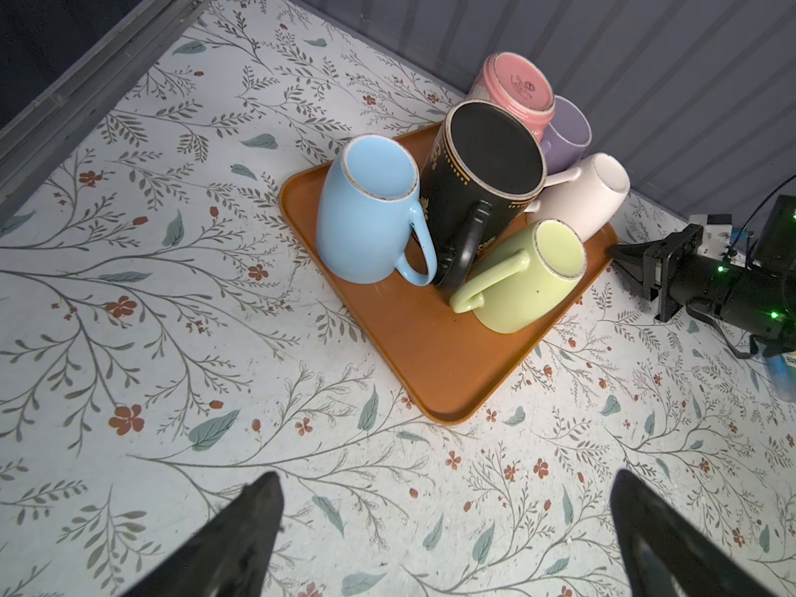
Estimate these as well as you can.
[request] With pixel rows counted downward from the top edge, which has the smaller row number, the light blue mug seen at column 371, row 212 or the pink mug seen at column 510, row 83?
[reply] the pink mug
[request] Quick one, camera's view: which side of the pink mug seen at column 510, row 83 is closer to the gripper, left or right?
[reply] left
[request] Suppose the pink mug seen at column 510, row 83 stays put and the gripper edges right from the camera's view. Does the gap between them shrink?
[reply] yes
